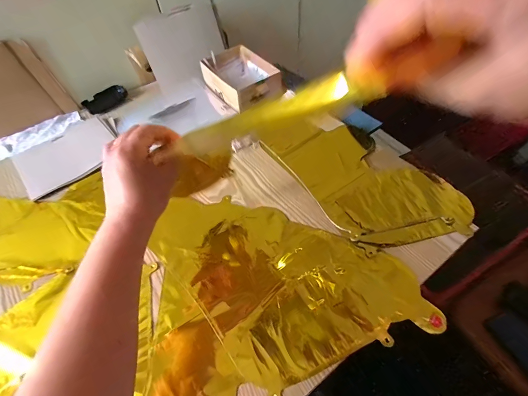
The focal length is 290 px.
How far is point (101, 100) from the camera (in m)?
0.728
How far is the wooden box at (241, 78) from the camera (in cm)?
70.1
